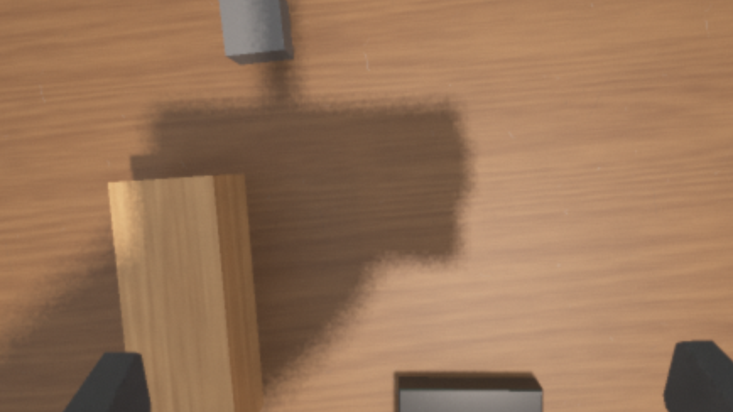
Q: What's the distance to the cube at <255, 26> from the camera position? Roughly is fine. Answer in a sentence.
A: The cube at <255, 26> lies at roughly 0.34 m from the camera.
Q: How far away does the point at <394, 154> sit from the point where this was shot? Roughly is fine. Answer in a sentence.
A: From the lens, the point at <394, 154> is about 0.37 m away.
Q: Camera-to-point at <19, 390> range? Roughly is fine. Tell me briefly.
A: The depth of the point at <19, 390> is 0.39 m.
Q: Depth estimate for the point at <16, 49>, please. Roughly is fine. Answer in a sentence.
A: Looking through the camera, the point at <16, 49> is about 0.38 m away.
